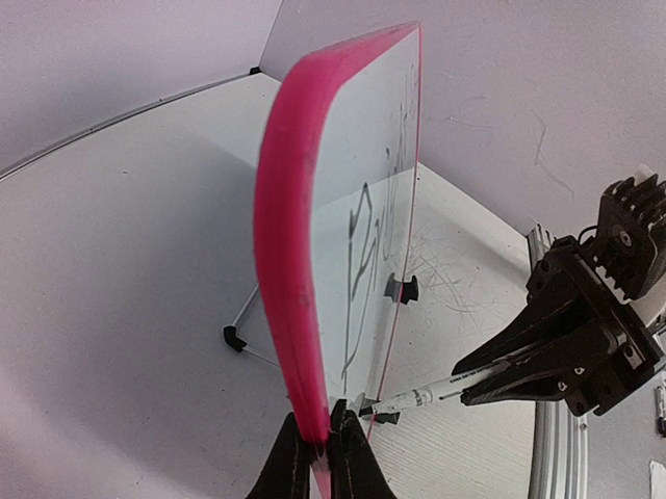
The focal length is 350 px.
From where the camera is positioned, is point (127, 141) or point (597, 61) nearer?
point (127, 141)

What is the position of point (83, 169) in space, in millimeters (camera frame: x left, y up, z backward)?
(294, 89, -359)

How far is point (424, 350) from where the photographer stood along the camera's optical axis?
1.234 feet

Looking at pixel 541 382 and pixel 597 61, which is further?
pixel 597 61

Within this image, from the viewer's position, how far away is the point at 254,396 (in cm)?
27.4

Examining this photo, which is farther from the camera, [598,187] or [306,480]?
[598,187]

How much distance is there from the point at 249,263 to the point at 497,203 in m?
0.579

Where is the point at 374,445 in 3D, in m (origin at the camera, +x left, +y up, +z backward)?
(-0.045, -0.181, -0.279)

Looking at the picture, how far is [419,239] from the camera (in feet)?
1.702

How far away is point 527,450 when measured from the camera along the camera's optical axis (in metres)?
0.324

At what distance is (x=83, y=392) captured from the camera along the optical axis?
216mm

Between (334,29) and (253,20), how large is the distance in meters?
0.170

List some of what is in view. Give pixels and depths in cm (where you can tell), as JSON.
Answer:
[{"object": "marker", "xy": [427, 396], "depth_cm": 15.0}, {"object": "thin wire stand leg", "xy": [247, 301]}]

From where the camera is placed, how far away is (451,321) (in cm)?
42.4

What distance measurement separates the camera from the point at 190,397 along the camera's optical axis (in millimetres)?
252

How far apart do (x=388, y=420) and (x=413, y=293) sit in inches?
6.63

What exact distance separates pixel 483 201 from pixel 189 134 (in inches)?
23.61

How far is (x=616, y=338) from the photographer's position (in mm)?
130
